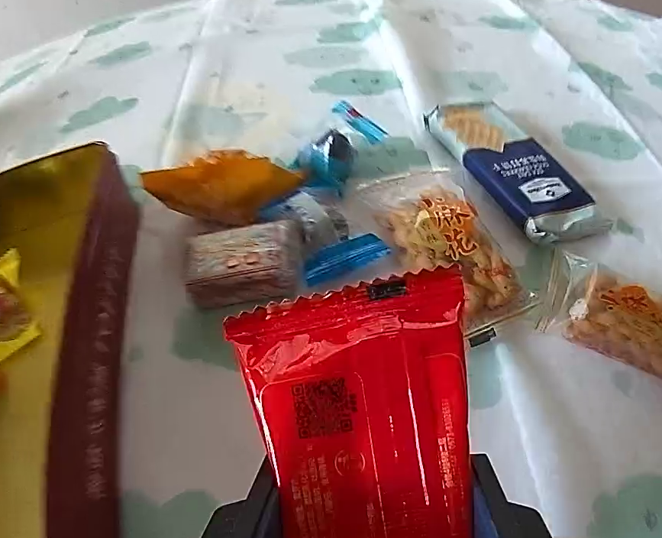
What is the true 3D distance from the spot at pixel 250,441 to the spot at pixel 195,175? ~13.0 cm
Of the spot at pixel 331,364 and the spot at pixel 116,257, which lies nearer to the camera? The spot at pixel 331,364, it seems.
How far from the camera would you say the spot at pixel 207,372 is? The depth is 19.7 cm.
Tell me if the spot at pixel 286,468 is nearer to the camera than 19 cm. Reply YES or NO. YES.
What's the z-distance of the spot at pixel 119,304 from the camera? That's 21.1 cm.
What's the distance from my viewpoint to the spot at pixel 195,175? Roughly 22.6 cm from the viewpoint.
